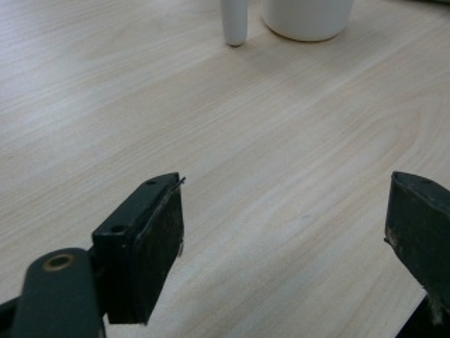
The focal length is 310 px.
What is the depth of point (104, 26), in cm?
23.6
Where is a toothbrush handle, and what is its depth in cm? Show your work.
Pixel: (238, 35)
Edges: (222, 23), (246, 23)
Apparent span = 246 − 222 = 24 px
Real span ≈ 1.7 cm
Distance from the camera = focal length × real span ÷ apparent span = 310 × 1.7 ÷ 24 = 22.0 cm
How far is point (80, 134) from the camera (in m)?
0.170
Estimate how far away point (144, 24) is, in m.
0.239
